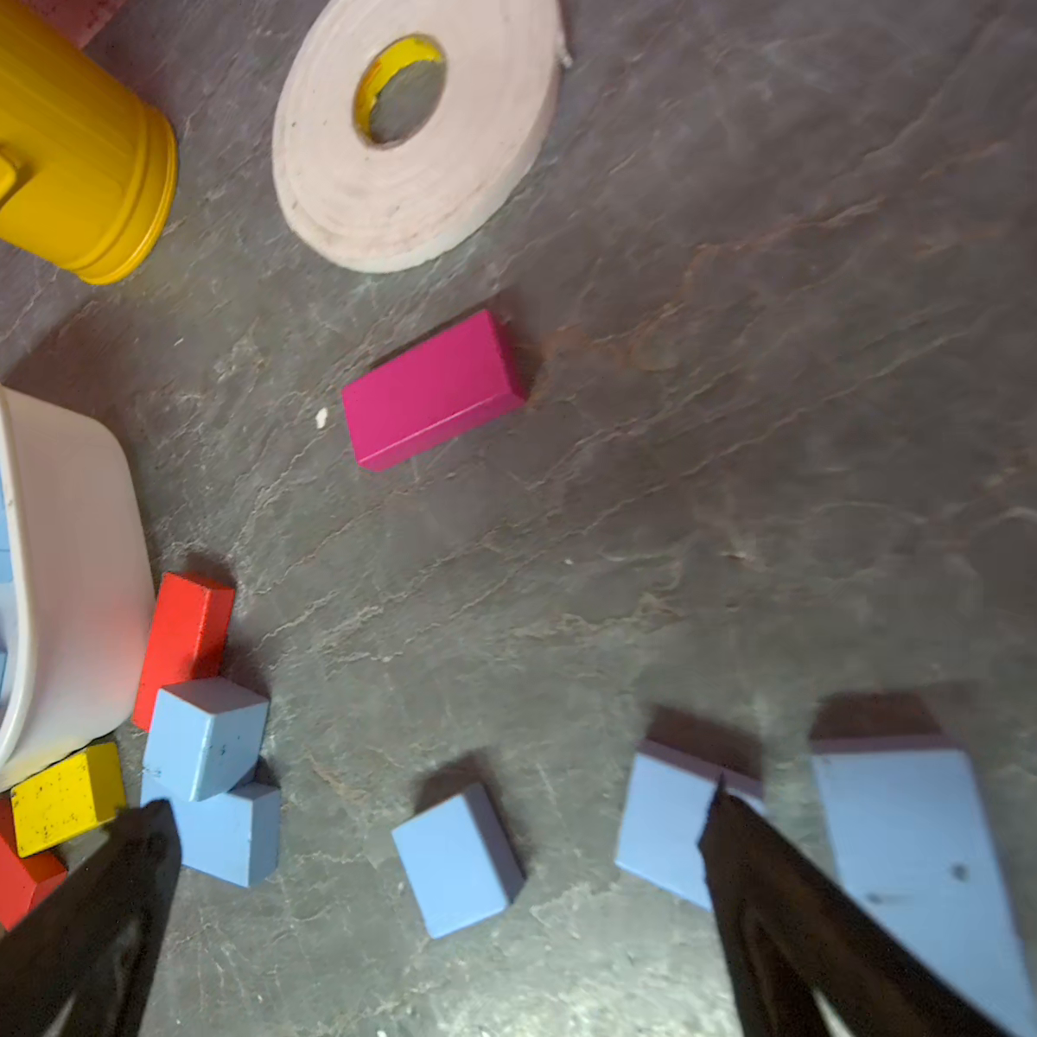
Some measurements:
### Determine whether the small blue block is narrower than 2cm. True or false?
False

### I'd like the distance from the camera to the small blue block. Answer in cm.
~17.1cm

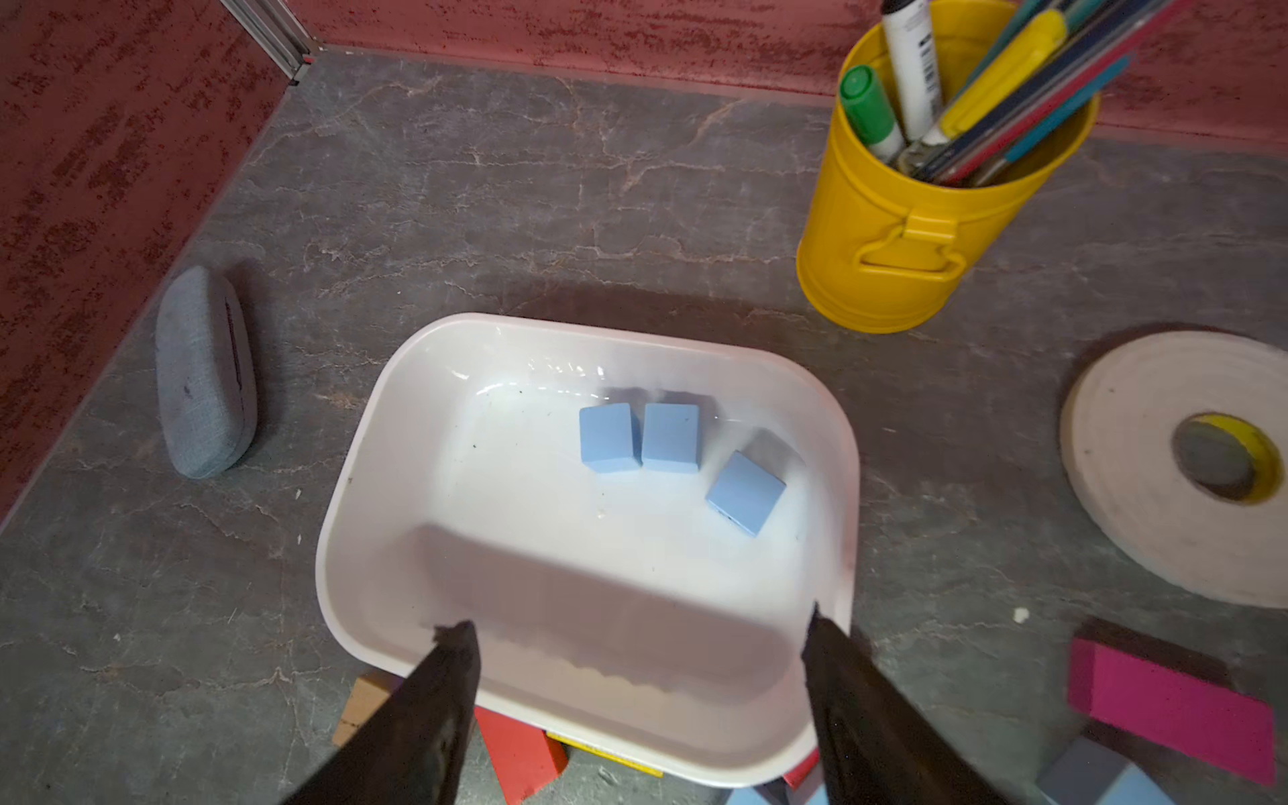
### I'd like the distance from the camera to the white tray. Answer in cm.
~26.8cm

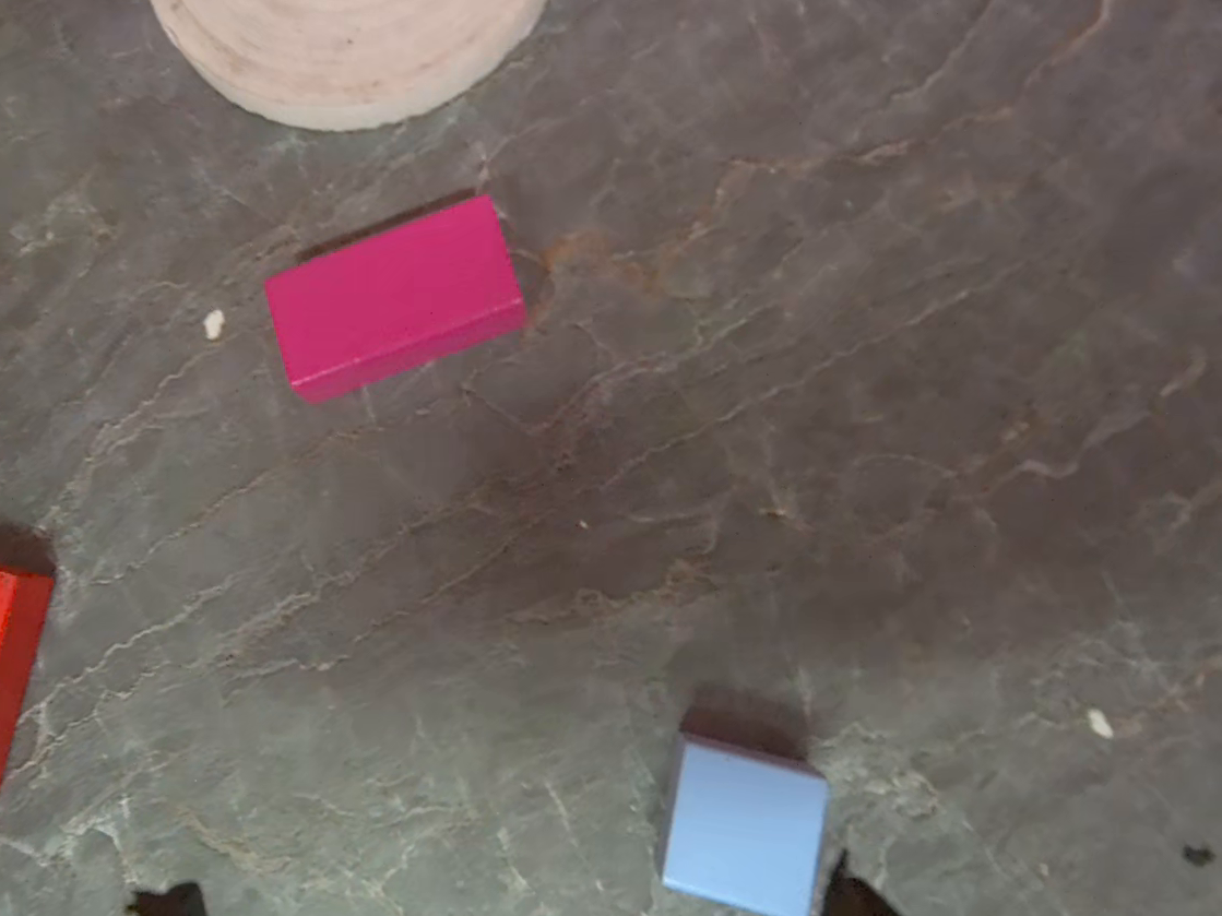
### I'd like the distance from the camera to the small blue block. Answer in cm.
~15.5cm

